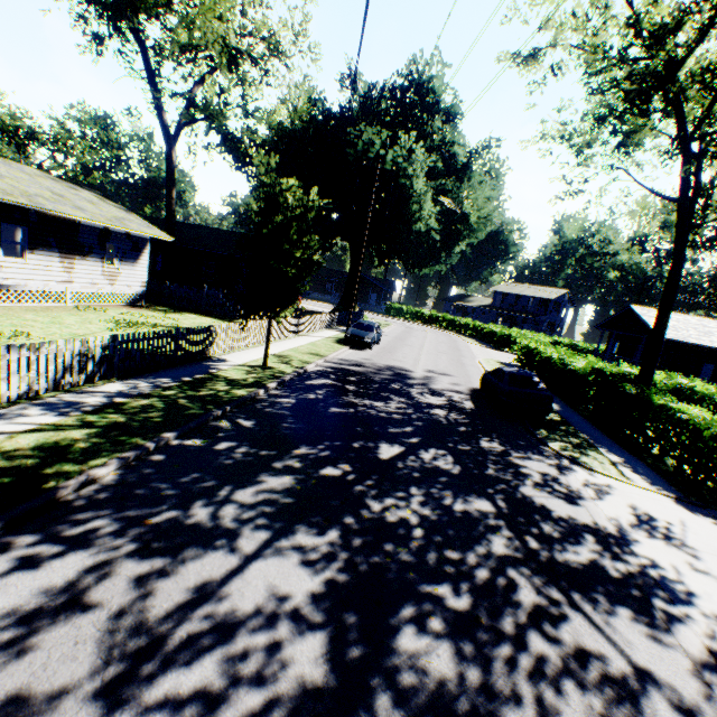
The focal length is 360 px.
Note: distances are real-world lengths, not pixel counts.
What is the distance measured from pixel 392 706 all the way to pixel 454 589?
1844 mm

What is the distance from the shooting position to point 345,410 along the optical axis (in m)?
11.2

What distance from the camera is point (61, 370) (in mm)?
8523

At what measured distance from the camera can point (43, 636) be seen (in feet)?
11.3

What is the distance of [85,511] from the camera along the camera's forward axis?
510 cm

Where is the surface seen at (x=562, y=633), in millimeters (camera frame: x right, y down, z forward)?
(2611, 3512, 4578)

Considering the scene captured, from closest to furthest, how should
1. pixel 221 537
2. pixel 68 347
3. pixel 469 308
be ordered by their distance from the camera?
pixel 221 537, pixel 68 347, pixel 469 308

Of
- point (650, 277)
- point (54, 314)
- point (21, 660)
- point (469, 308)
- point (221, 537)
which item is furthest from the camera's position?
point (650, 277)

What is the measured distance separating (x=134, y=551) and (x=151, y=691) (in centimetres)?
182

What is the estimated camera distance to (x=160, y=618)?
380 cm

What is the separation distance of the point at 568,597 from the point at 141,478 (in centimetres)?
692

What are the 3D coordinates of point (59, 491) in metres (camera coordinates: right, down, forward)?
(-4.36, 1.94, 5.23)

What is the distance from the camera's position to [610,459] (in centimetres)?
1113

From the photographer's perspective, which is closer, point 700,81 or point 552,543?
point 552,543

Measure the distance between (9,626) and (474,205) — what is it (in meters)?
41.2

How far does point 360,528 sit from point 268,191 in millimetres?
11711

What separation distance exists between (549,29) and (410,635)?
98.2ft

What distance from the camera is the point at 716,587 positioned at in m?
6.00

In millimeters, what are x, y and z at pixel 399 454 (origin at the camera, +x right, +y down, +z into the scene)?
(1010, 2365, 8852)

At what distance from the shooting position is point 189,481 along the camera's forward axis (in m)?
6.23

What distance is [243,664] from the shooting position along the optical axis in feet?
11.5

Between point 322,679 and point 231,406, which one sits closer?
point 322,679

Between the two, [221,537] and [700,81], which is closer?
[221,537]
